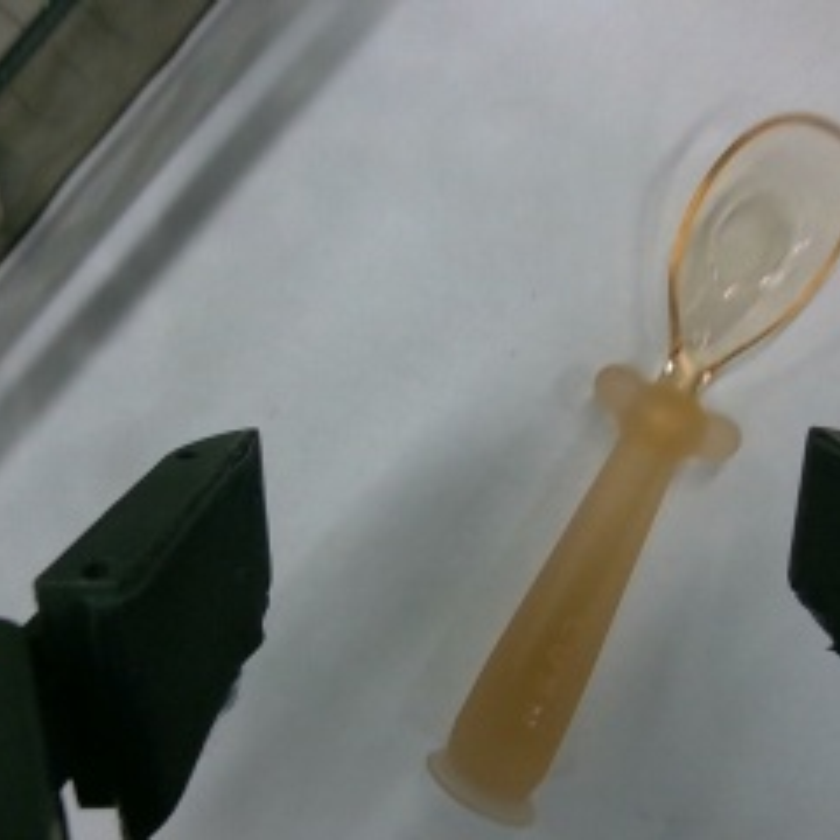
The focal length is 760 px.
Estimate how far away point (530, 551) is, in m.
0.143
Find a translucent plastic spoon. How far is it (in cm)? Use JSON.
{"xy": [778, 197], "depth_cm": 14.3}
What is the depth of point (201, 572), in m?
0.076
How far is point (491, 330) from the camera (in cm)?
14.4
